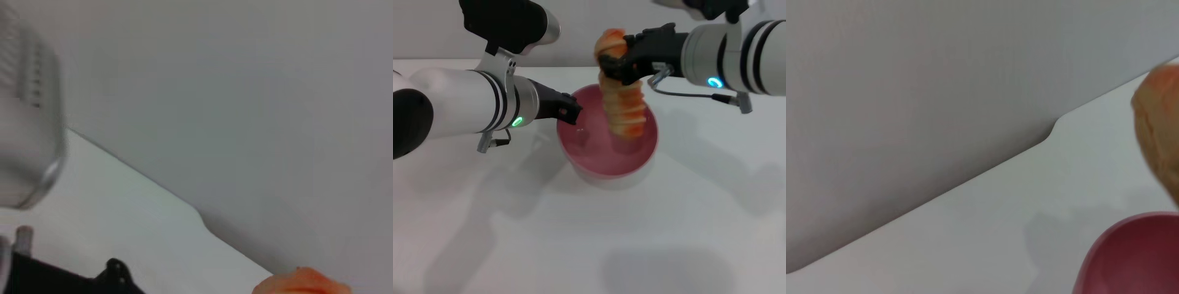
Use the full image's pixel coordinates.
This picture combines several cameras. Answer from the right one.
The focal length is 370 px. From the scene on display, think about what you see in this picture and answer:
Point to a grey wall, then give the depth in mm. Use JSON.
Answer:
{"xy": [909, 92], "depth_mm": 343}

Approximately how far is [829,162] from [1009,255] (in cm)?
18.6

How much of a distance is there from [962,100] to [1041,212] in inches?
5.58

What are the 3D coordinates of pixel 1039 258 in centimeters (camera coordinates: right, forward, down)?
(5.7, 35.0, 10.2)

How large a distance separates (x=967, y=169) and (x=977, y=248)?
0.116m

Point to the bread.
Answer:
[1158, 129]

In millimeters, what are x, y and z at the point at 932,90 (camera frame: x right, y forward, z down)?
(-44, 356, -56)

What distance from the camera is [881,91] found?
326mm

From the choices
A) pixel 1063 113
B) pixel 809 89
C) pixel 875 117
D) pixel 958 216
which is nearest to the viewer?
pixel 809 89

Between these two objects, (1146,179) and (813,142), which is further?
(1146,179)

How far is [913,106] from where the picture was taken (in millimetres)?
355

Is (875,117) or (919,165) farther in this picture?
(919,165)

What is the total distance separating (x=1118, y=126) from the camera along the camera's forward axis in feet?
1.574

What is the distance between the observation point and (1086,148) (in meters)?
0.453

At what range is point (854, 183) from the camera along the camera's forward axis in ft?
1.209

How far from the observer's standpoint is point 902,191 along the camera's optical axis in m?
0.411

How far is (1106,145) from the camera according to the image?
0.455 m

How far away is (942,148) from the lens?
409mm

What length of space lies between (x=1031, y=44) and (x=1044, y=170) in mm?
141
